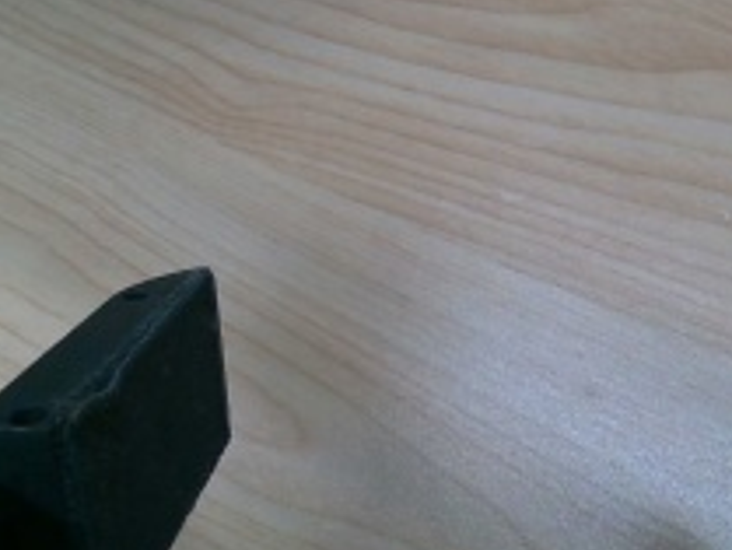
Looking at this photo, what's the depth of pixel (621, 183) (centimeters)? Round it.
15 centimeters
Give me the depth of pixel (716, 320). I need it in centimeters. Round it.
13 centimeters
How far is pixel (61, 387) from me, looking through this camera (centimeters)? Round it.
7 centimeters
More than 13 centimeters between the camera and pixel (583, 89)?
yes
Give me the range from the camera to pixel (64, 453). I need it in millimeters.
66 millimeters
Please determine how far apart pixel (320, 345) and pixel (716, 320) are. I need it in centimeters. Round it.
7 centimeters
